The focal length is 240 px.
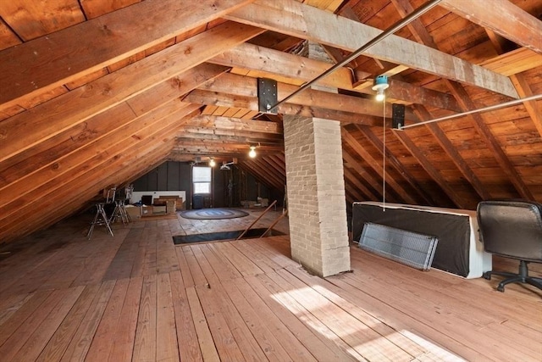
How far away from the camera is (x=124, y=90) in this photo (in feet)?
4.88

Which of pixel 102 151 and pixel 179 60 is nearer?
pixel 179 60

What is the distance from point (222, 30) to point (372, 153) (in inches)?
156

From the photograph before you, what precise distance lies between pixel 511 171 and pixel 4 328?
602cm

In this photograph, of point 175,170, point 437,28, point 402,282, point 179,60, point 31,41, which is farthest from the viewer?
point 175,170

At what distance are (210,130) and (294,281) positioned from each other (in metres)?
3.49

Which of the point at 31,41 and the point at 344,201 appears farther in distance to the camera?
the point at 344,201

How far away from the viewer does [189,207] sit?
38.2 ft

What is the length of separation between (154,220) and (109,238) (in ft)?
7.95

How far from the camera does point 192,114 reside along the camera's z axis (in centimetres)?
369

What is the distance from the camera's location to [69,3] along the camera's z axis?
0.87 m

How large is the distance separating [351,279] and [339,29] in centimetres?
272

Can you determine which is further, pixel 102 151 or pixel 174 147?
pixel 174 147

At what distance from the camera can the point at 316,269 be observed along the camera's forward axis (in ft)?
10.4

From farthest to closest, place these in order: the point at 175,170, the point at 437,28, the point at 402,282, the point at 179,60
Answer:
the point at 175,170
the point at 402,282
the point at 437,28
the point at 179,60

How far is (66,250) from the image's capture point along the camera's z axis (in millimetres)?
4324

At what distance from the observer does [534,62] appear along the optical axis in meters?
2.14

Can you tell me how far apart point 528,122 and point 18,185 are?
5.40 metres

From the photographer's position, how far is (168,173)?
11367 millimetres

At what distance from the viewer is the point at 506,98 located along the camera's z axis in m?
2.63

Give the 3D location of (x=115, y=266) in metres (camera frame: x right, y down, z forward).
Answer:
(-2.31, 1.27, 3.52)

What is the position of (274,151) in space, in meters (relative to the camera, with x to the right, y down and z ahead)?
(0.11, -0.86, 6.90)

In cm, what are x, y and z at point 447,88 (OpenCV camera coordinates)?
(222, -116, 298)
